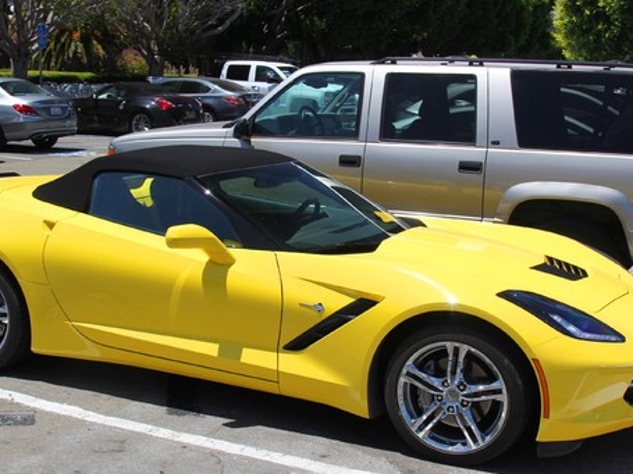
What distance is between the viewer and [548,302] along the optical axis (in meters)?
4.47

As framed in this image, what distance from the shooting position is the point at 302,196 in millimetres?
5479

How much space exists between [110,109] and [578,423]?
66.9 feet

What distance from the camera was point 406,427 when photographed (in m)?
4.51

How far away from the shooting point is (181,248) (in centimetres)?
483

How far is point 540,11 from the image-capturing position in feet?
195

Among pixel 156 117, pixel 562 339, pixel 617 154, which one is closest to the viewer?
pixel 562 339

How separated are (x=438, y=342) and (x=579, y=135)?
338cm

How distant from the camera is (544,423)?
4281 millimetres

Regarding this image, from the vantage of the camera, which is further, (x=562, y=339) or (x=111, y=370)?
(x=111, y=370)

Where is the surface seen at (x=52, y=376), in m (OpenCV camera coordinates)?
(-1.55, 0.81, 5.61)

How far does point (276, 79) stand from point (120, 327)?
23520 millimetres

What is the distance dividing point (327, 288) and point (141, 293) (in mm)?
1030

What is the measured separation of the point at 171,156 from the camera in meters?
5.53

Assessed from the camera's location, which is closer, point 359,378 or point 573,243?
point 359,378

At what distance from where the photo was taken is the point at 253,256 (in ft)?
15.8

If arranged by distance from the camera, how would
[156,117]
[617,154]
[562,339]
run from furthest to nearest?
[156,117]
[617,154]
[562,339]

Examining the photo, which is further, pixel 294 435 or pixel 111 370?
pixel 111 370

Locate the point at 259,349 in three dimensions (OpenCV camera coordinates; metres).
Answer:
(-0.28, 0.56, 4.76)

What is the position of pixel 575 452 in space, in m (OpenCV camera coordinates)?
(1.25, 1.04, 4.70)

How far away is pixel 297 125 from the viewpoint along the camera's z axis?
814cm

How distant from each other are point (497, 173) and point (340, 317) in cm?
312

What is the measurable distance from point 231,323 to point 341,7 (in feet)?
109
